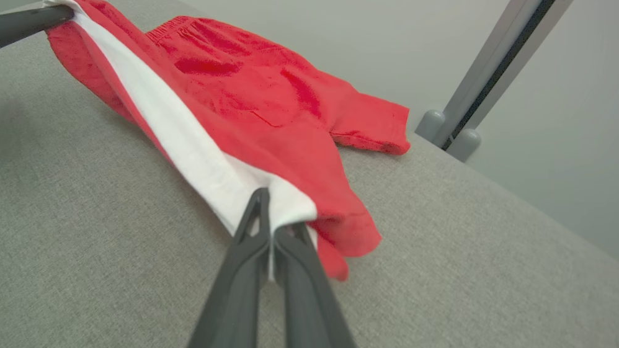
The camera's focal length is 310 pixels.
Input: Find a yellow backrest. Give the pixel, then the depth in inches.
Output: I can't see the yellow backrest here.
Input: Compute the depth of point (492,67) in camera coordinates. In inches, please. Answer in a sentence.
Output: The depth is 20.5 inches.
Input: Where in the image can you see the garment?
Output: (252,91)
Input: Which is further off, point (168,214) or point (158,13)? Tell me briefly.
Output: Point (158,13), I'd say.
